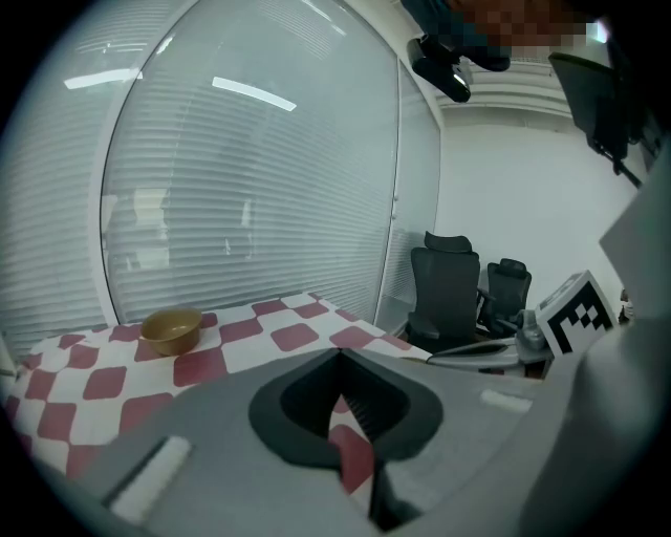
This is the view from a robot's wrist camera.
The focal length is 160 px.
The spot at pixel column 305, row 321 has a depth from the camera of 34.4 cm.
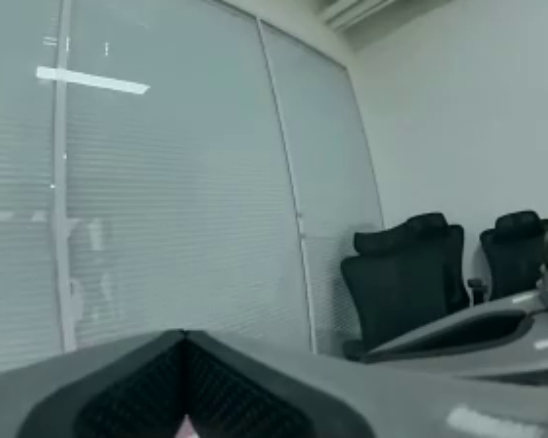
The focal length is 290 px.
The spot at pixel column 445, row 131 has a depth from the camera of 212.9 cm.
